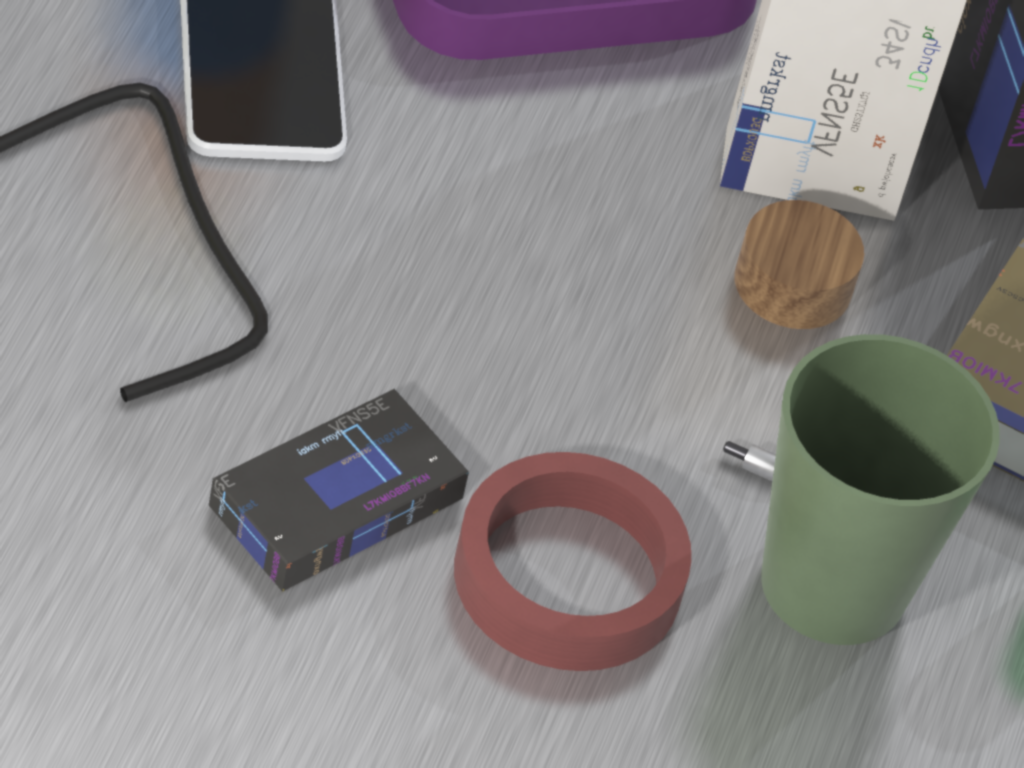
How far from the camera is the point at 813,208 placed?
6.340 feet

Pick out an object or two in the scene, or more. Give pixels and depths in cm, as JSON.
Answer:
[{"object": "cylinder", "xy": [799, 264], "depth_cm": 190.9}]

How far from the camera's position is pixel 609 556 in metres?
1.820

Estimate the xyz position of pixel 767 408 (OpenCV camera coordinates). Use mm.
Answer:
(113, 11, 1887)

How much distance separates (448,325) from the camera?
6.201ft

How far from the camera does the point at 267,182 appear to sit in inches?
75.92

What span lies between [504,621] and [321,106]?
302mm

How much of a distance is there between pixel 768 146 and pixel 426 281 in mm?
171

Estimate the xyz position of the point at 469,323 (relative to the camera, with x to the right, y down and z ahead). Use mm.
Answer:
(-19, -27, 1893)

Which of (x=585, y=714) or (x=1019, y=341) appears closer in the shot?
(x=585, y=714)

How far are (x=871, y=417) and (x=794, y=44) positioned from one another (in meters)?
0.192

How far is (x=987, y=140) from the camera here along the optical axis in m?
1.967

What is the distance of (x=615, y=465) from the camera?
182.1cm

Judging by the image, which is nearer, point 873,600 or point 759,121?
point 873,600

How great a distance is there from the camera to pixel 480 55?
6.549 feet

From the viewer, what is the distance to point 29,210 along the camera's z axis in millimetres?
1896

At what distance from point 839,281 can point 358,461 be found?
0.246m
